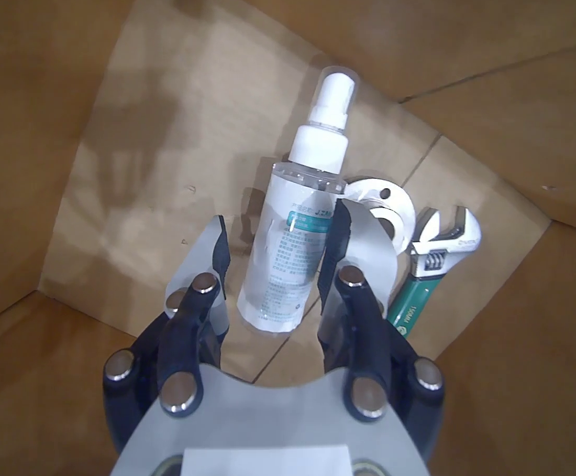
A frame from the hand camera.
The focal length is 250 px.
Relative to the camera, the spray seen at (289, 257) sits at a depth of 12.7cm.
Along the camera's viewing axis, the metal flange seen at (395, 204) is 14.5cm out.
The wrench seen at (436, 254) appears at a camera distance of 15.7cm.
The actual distance between the wrench seen at (436, 254) and the metal flange seen at (395, 204) is close to 4.4cm.
